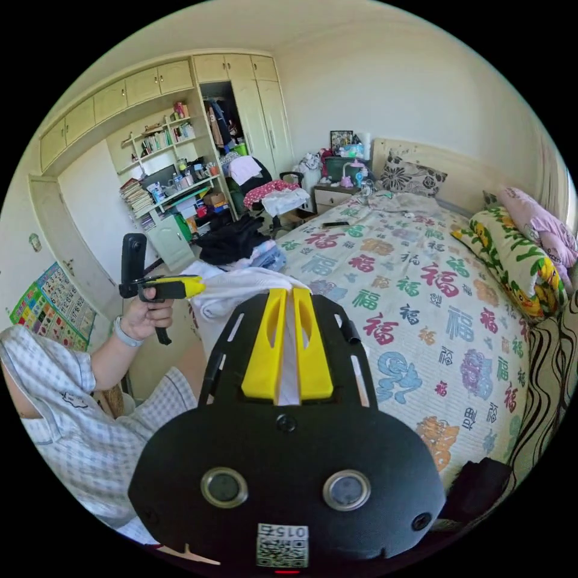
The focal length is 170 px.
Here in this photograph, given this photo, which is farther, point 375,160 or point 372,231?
point 375,160

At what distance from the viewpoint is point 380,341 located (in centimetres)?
45.9

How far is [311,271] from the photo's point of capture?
730 mm

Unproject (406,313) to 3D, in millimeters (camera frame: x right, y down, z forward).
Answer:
(398, 66, 498)

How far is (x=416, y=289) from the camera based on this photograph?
0.556 metres

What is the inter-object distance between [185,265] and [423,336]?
96.58 inches

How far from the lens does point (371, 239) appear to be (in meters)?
0.840

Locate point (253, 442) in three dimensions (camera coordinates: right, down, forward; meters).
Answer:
(-0.011, 0.045, 0.038)

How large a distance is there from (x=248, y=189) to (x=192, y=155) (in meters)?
1.322

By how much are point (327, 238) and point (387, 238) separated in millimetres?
350

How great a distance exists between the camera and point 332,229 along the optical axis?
975mm

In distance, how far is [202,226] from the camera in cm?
214.5

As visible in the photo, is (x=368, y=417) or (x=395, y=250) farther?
(x=395, y=250)

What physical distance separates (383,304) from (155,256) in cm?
289.1

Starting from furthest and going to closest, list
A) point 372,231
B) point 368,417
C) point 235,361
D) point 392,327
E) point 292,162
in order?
1. point 292,162
2. point 372,231
3. point 392,327
4. point 235,361
5. point 368,417

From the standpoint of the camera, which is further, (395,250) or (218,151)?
(218,151)

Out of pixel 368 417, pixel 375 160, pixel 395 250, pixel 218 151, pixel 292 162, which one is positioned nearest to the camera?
pixel 368 417

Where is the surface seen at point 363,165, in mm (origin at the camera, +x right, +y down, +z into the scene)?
(725, -1277, 1298)

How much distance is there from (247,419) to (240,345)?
3.6 cm

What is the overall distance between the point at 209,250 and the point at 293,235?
0.546 meters

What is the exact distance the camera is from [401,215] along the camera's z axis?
1.019 meters

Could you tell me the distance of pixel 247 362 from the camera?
6.9cm

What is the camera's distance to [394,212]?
1.058 metres
